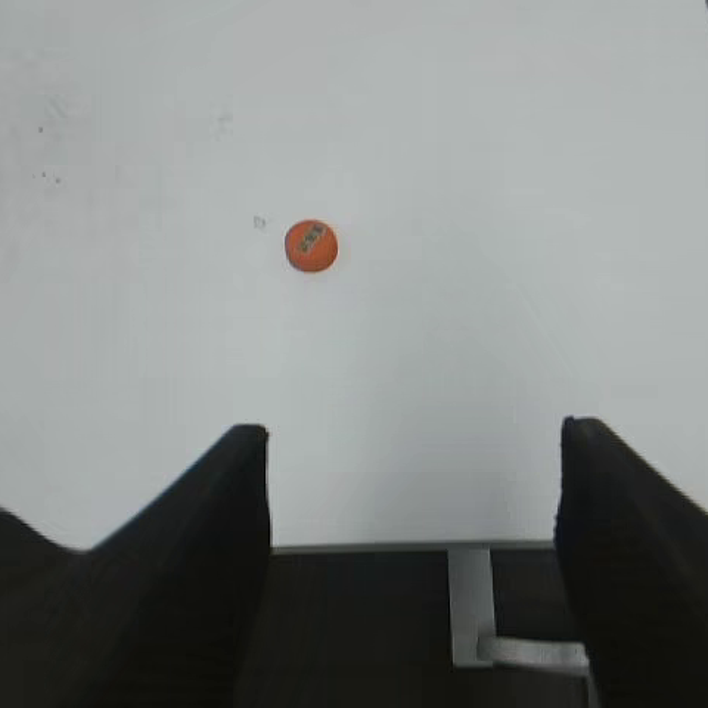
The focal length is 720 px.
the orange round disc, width ~2.8 centimetres
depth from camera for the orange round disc ~40.1 centimetres
